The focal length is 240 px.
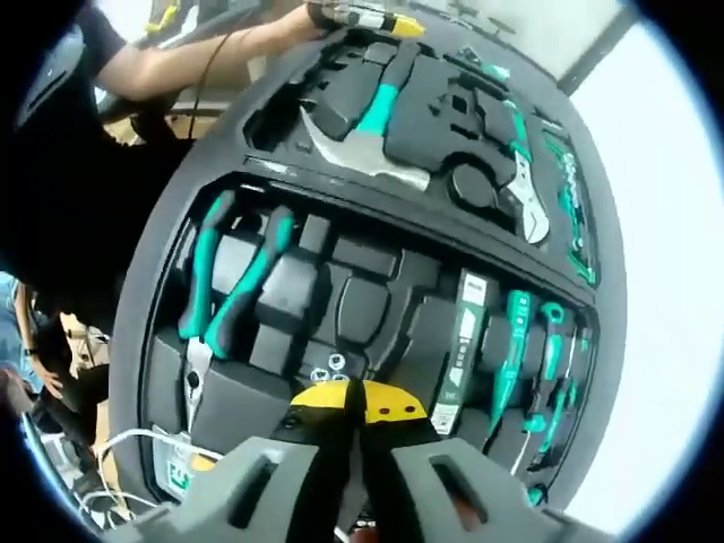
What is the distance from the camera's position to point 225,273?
0.124 meters

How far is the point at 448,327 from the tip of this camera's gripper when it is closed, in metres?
0.046

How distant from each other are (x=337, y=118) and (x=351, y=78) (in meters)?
0.062

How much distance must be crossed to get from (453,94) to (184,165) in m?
0.281

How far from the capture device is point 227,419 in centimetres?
10.0

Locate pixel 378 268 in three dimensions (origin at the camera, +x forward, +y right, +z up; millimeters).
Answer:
(159, 13, 1)

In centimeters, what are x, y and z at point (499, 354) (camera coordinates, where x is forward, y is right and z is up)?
(13.0, 9.1, -5.5)

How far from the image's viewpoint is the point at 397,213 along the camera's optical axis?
13.4 cm

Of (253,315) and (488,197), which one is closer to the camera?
(253,315)

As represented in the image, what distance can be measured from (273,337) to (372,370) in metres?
0.062

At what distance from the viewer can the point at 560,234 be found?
159 mm

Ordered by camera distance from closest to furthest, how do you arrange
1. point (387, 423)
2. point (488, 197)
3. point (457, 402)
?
point (387, 423) < point (457, 402) < point (488, 197)

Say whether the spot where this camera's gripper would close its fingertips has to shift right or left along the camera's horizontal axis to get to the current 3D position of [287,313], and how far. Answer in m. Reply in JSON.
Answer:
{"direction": "left", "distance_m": 0.048}

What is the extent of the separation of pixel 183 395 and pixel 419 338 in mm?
146

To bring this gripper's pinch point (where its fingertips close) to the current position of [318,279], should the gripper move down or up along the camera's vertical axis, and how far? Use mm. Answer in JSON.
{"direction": "up", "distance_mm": 50}

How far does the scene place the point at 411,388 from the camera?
0.118 meters

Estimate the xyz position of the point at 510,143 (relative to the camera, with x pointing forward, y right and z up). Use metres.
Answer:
(0.175, 0.148, 0.124)

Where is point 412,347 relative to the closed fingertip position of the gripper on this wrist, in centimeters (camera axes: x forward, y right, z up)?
(-0.4, 1.8, 1.3)

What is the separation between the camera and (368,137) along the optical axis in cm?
15.1

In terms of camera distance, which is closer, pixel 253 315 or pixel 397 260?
pixel 253 315

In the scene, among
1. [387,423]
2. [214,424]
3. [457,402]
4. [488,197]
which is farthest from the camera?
[488,197]

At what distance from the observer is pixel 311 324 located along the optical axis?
12.9 centimetres

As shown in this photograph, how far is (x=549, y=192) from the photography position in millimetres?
168

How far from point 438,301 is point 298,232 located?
9.2 centimetres

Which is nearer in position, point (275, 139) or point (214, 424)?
point (214, 424)

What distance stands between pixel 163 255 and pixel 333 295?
0.110 meters

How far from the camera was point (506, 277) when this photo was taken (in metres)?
0.146
